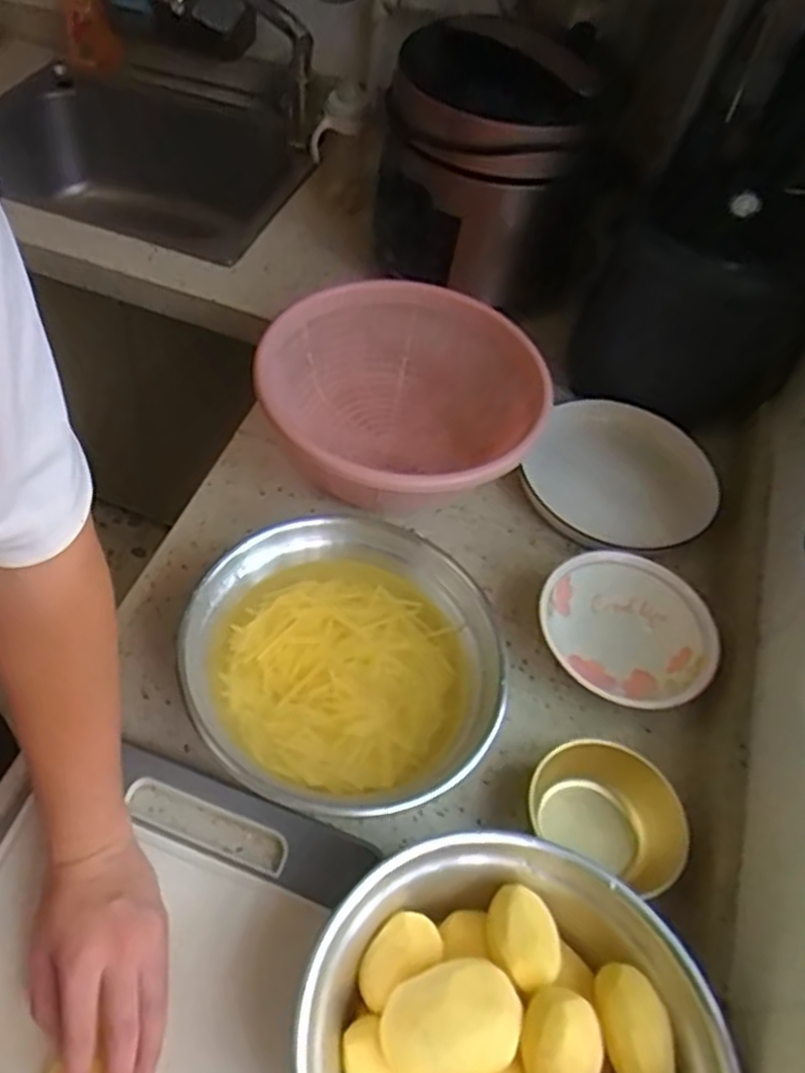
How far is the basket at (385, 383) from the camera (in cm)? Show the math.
Edge pixels: (254, 390), (553, 390)
Real size ~ 31.3 cm
Size in pixels = 553 - 254 = 299 px
Focal length ~ 750 px
Distance from the camera = focal length * real size / size in pixels = 750 * 31.3 / 299 = 78.5 cm
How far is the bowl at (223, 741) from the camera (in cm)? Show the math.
Edge pixels: (178, 664), (506, 664)
Real size ~ 27.1 cm
Size in pixels = 506 - 178 = 328 px
Distance from the camera = focal length * real size / size in pixels = 750 * 27.1 / 328 = 62.0 cm
